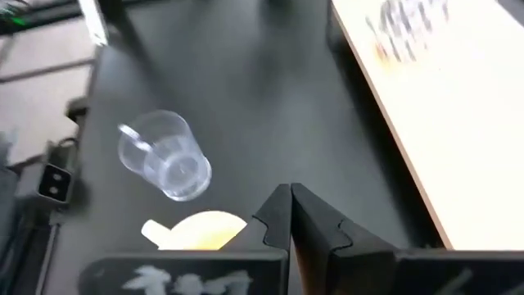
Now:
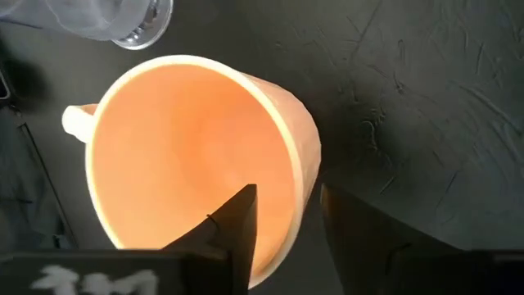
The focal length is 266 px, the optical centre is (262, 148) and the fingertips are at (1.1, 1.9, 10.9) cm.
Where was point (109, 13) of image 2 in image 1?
[170, 179]
